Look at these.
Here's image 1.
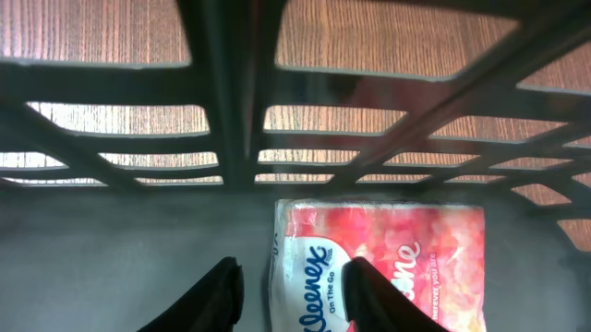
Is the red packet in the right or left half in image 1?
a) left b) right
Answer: b
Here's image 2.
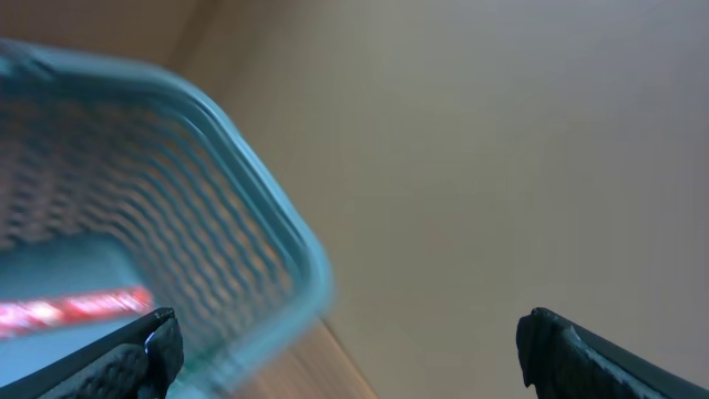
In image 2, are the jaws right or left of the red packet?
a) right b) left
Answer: a
